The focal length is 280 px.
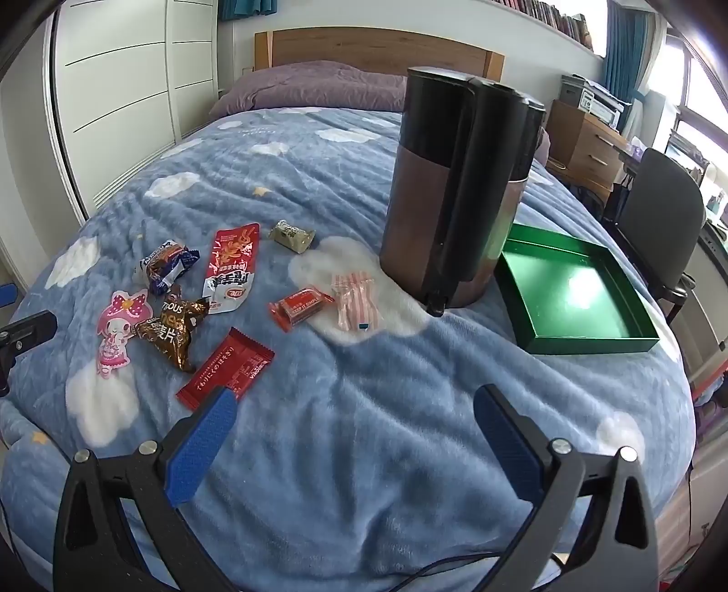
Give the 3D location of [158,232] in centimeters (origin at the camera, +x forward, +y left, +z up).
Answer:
(34.5, 31.9, 11.6)

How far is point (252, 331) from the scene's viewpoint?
25.5 centimetres

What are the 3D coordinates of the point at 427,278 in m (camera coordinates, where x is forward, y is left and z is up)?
(0.279, -0.066, 0.029)

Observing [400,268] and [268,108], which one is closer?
[400,268]

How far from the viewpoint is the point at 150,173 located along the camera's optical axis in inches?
20.20

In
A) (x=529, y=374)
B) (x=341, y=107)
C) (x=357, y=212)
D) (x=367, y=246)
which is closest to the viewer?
(x=529, y=374)

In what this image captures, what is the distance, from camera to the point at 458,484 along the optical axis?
0.177 m

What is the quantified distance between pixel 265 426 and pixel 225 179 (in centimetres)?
45.8

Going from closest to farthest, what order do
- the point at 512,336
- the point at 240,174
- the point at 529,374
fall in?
the point at 529,374
the point at 512,336
the point at 240,174

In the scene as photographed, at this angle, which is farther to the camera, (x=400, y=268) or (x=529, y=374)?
(x=400, y=268)

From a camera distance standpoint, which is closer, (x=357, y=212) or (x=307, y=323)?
(x=307, y=323)

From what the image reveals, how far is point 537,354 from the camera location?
25.4 cm

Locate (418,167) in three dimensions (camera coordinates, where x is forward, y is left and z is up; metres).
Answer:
(0.213, -0.048, 0.117)

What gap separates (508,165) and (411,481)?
0.777 ft

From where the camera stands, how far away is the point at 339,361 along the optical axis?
0.244 metres

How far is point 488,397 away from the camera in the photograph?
0.310ft

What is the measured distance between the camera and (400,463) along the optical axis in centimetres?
18.8

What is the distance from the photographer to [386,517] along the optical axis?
0.529 feet

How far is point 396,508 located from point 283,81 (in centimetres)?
143.1

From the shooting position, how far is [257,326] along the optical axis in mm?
259

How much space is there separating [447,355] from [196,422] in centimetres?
22.0

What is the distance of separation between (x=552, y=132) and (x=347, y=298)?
1778 millimetres

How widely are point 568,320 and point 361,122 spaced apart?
812mm
